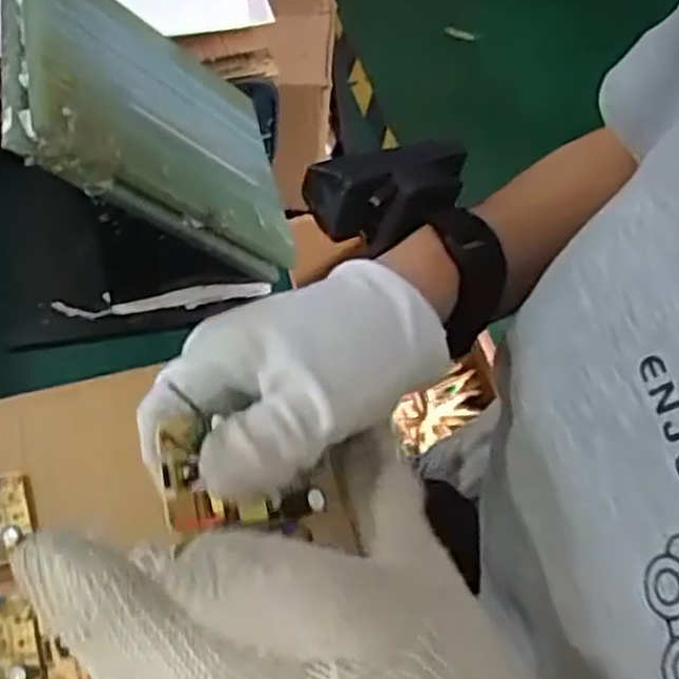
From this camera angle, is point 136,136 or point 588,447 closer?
point 588,447

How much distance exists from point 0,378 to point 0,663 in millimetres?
498

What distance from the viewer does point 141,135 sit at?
19.92 inches

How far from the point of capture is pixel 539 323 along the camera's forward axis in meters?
0.306

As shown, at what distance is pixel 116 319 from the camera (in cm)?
59.5

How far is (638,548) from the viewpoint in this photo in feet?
0.885

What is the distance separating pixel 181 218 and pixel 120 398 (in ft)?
0.639

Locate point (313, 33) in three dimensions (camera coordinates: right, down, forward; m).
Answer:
(-0.037, -0.437, 1.142)

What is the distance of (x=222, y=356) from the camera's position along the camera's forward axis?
26.7 cm

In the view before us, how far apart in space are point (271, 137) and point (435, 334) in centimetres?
50.6

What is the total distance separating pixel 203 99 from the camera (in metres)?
0.616

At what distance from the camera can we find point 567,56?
2345 millimetres

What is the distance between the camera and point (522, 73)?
2354 millimetres

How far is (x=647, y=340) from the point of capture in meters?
0.269

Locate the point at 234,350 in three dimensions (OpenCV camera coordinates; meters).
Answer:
(-0.035, 0.003, 0.267)

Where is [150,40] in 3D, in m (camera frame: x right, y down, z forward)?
(-0.141, -0.225, 0.585)

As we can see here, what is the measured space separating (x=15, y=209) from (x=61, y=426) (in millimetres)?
381

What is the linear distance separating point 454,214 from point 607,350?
3.39 inches

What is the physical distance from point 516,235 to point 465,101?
209.5 cm
